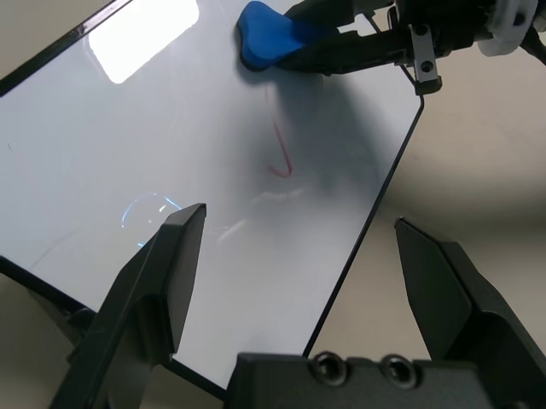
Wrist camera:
* **the surface at column 488, row 342 camera distance:** 7.9 cm
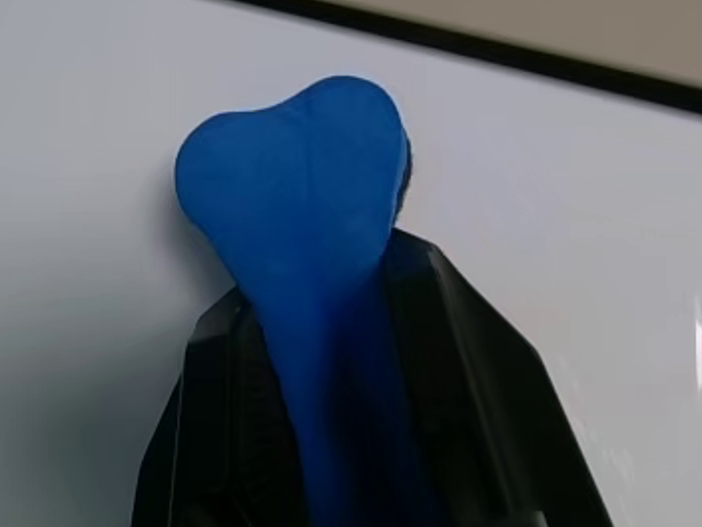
* **the eraser at column 290, row 210 camera distance:** 12.6 cm
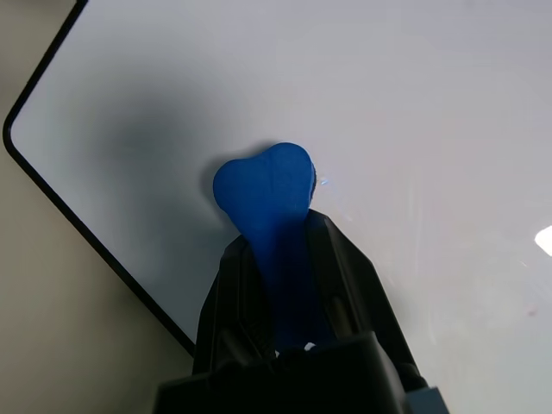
* **the eraser at column 263, row 185 camera distance:** 12.6 cm
